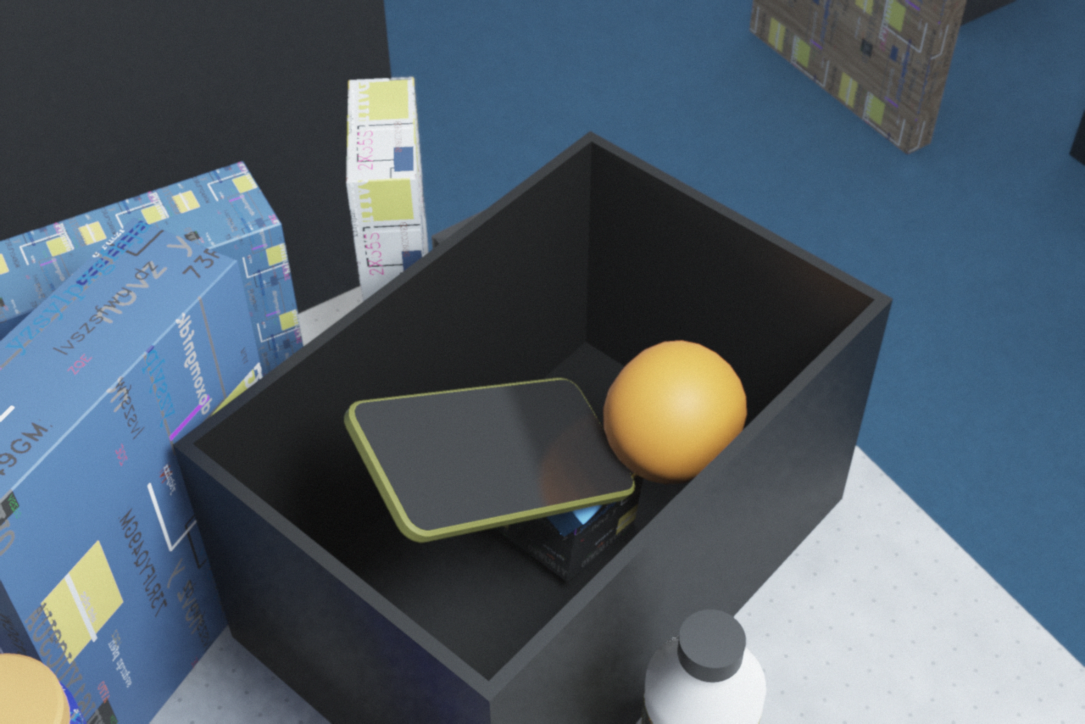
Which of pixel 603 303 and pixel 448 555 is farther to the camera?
pixel 603 303

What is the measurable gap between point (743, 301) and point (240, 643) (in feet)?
1.10

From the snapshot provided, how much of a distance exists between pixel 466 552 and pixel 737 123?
1.84 meters

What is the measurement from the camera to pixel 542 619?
81.1cm

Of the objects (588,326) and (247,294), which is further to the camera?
(588,326)

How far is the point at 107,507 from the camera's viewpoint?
0.66m

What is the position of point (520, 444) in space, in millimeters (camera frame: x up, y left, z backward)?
(-41, 11, -732)

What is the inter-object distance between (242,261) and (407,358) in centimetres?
10.3

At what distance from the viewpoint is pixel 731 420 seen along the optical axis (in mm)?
743

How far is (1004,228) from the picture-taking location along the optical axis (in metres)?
2.38

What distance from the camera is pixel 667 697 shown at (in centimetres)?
67.0

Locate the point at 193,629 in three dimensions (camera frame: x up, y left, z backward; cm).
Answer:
(-14.2, 18.5, -77.8)

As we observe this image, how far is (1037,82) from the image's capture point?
2.63 meters

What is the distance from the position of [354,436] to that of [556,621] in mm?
134

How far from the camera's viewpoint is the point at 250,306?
2.675 ft

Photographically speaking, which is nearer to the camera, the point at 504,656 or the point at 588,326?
the point at 504,656

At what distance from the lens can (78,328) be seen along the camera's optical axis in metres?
0.65

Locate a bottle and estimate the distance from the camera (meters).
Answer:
(704,676), 0.652 meters
